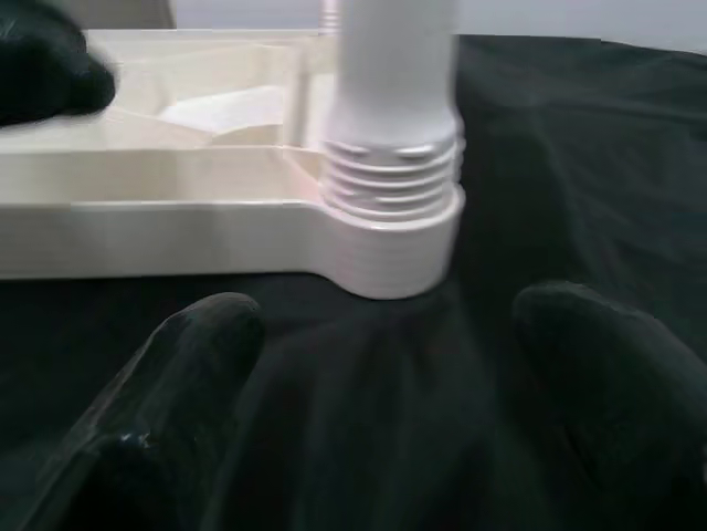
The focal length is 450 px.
**Question:** Distance from camera to pixel [366, 487]: does it exceed 0.06 metres?
**Answer:** Yes.

**Question:** Distance from pixel [639, 224] to pixel [462, 469], in m? Leave out the unit.
**Answer:** 0.168

**Question:** How far from the camera would you say pixel [399, 187] is, in m? Leave out the unit.
**Answer:** 0.144

